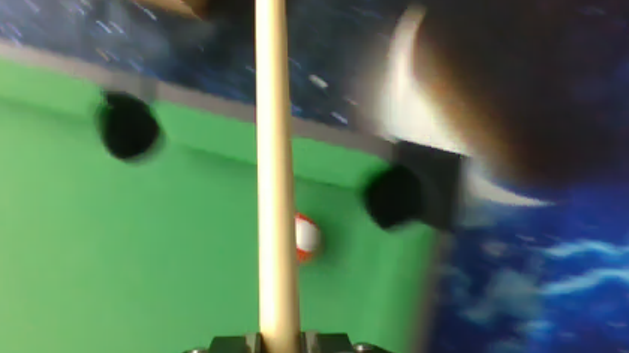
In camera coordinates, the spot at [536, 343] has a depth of 38.5 cm.
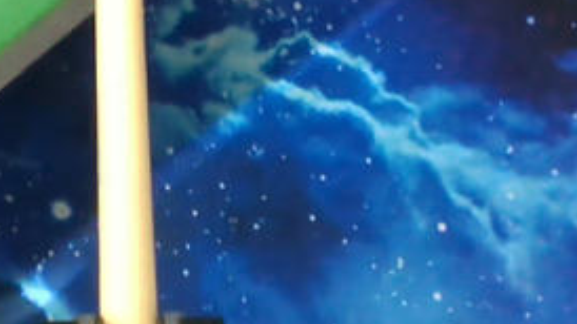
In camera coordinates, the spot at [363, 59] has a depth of 38.0 cm.
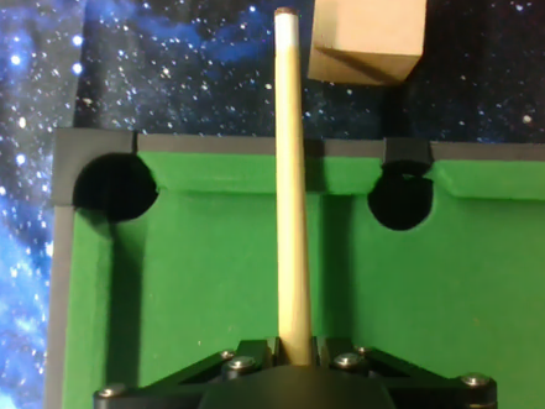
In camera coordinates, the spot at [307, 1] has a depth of 35.6 cm.
